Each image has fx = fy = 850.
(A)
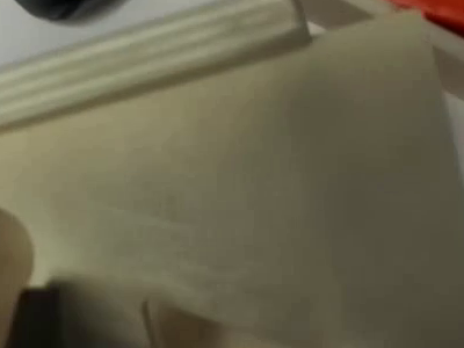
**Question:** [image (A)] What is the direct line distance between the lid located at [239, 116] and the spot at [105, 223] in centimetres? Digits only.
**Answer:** 3.1

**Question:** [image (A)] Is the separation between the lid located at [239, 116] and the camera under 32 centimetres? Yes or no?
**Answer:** yes

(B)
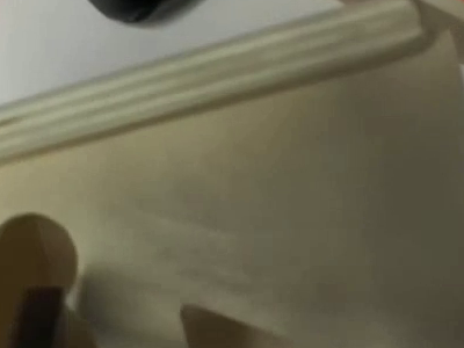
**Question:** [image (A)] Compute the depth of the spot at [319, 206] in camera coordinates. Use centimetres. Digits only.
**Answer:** 14.6

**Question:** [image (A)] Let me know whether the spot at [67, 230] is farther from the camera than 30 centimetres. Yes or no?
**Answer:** no

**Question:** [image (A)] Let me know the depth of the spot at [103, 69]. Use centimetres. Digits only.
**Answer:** 14.3

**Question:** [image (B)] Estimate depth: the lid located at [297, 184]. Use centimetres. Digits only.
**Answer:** 15.5

